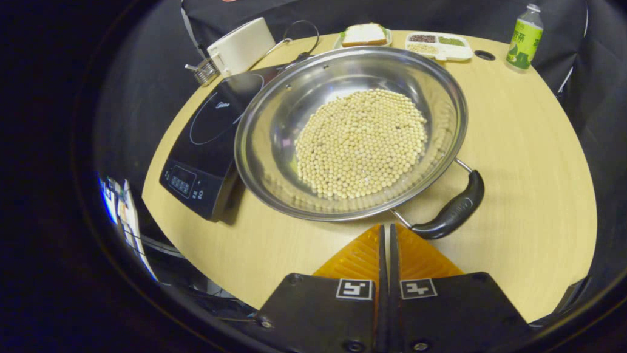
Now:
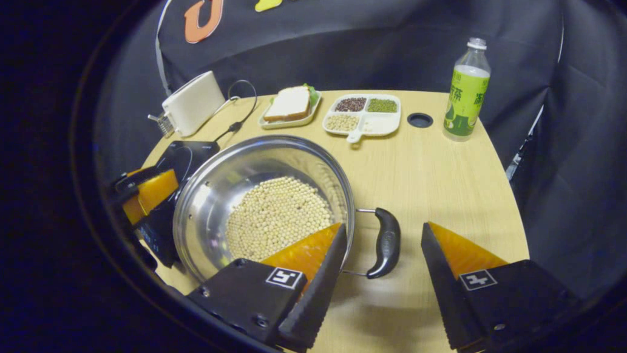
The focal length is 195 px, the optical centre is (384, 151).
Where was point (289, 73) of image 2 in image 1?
[345, 19]
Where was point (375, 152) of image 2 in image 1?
[458, 70]
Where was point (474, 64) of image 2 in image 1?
[530, 21]
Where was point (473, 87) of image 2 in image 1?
[532, 34]
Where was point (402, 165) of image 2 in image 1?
[485, 83]
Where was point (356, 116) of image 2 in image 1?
[433, 45]
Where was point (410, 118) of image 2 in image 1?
[476, 53]
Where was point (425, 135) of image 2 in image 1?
[493, 65]
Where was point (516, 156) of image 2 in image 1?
hidden
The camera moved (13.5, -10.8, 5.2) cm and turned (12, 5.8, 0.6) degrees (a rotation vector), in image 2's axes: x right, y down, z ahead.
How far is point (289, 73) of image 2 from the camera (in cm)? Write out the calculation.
Same point in image 1: (345, 19)
Lens distortion: too large to triangulate
Estimated depth ≈ 59.2 cm
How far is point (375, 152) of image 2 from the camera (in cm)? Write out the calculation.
Same point in image 1: (458, 70)
Lens distortion: too large to triangulate
Estimated depth ≈ 34.9 cm
